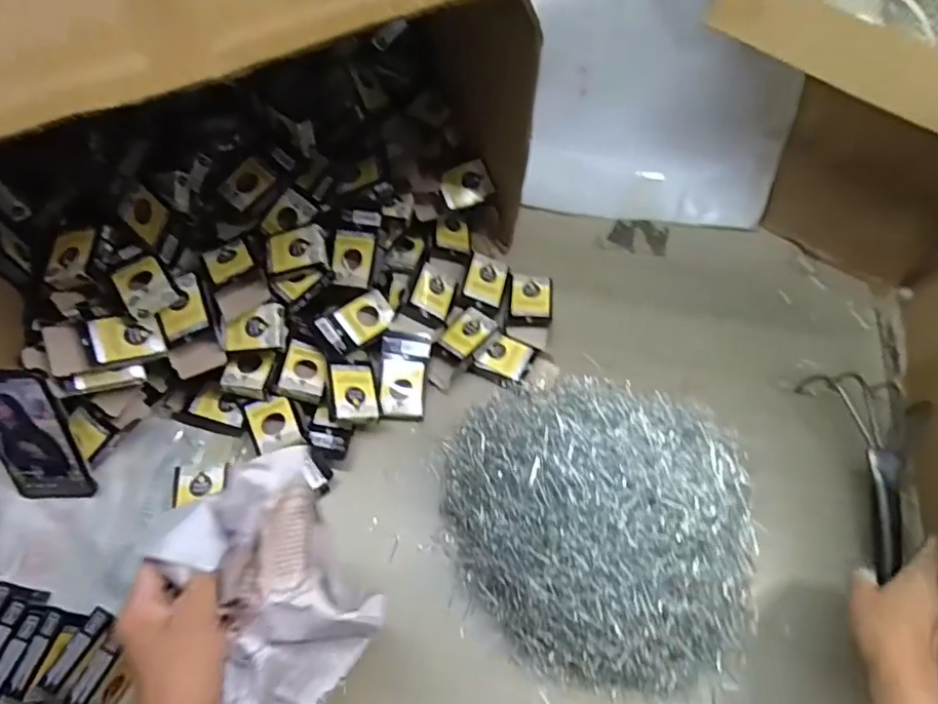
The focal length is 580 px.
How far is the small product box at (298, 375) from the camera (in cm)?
65.1
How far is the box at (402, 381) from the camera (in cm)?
67.3
